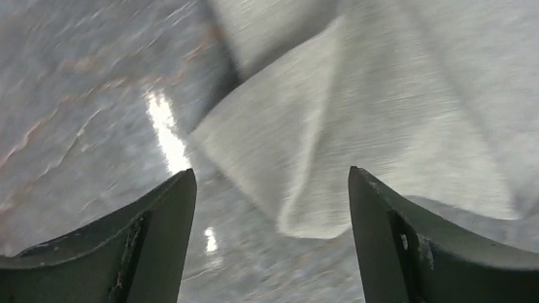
To bring the tool in line with the cloth seen at [421, 66], nudge it right.
Along the gripper's pointing direction, the cloth seen at [421, 66] lies ahead of the fingertips by 101 mm.
